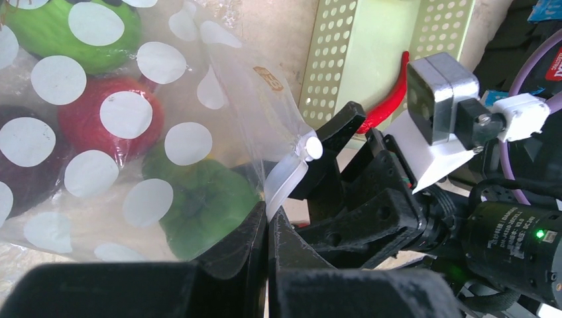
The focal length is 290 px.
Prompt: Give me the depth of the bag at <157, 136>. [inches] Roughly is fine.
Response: 6in.

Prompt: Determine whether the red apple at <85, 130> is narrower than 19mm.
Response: no

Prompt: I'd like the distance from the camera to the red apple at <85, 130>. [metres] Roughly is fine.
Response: 0.14m, roughly.

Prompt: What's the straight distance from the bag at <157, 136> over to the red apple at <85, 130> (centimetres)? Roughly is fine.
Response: Looks like 3cm.

